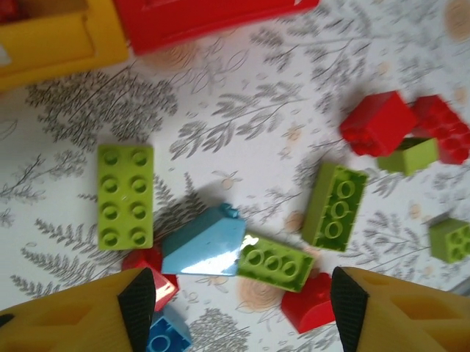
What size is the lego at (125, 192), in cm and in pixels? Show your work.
Physical size ≈ 6.3 cm
Edge pixels: (125, 145), (125, 249)
Apparent size = 249 - 145 = 104 px
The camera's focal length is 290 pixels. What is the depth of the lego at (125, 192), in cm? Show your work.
Distance = focal length · physical size / apparent size = 290 · 6.3 / 104 = 17.6 cm
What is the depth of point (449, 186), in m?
0.277
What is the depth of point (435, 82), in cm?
25.5
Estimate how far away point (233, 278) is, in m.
0.220
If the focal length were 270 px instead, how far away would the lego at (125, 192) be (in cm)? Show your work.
Distance = focal length · physical size / apparent size = 270 · 6.3 / 104 = 16.4 cm
